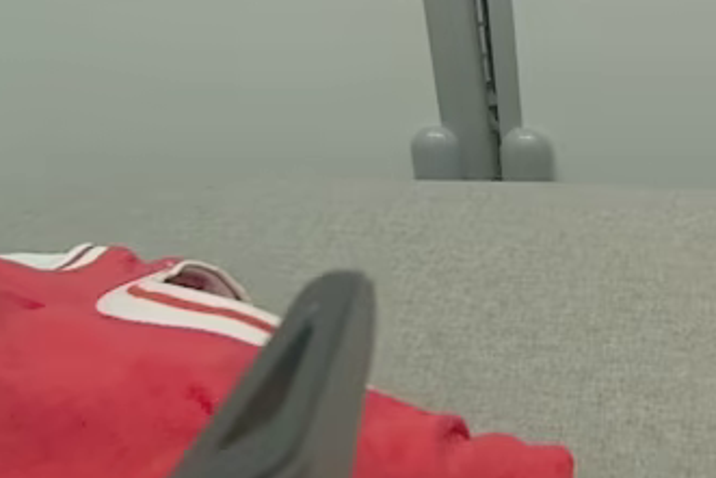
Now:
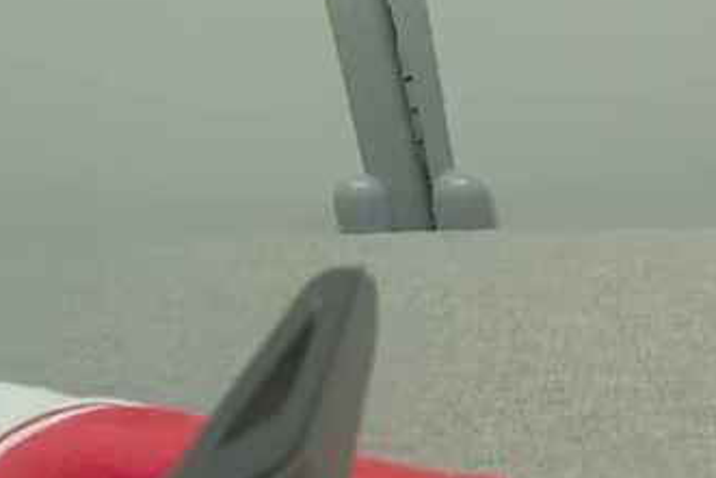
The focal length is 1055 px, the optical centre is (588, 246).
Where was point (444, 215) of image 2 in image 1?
[509, 164]
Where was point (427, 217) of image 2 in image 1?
[493, 165]
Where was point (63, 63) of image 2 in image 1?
[174, 14]
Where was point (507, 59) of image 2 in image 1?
[578, 31]
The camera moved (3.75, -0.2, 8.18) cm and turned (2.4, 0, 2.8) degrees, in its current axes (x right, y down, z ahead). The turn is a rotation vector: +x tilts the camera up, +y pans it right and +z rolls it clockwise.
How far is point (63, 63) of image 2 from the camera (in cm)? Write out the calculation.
In image 1: (174, 14)
Lens distortion: small
Without the rotation = (174, 14) rotated by (-2.4, 0, -2.8) degrees = (168, 80)
Parallax in x = 168 - 63 = 105 px
Pixels from centre = 168 - 588 = -420 px
Depth = (focal length · move right - pixels from centre · move ahead) / parallax = (1055 · 3.75 - (-420) · 8.18) / 105 = (3956.25 - (-3435.6)) / 105 = 7391.85 / 105 = 70.4 cm
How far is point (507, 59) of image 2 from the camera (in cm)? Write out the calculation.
In image 1: (578, 31)
Lens distortion: small
Without the rotation = (578, 31) rotated by (-2.4, 0, -2.8) degrees = (569, 77)
Parallax in x = 569 - 507 = 62 px
Pixels from centre = 569 - 588 = -19 px
Depth = (focal length · move right - pixels from centre · move ahead) / parallax = (1055 · 3.75 - (-19) · 8.18) / 62 = (3956.25 - (-155.42)) / 62 = 4111.67 / 62 = 66.3 cm
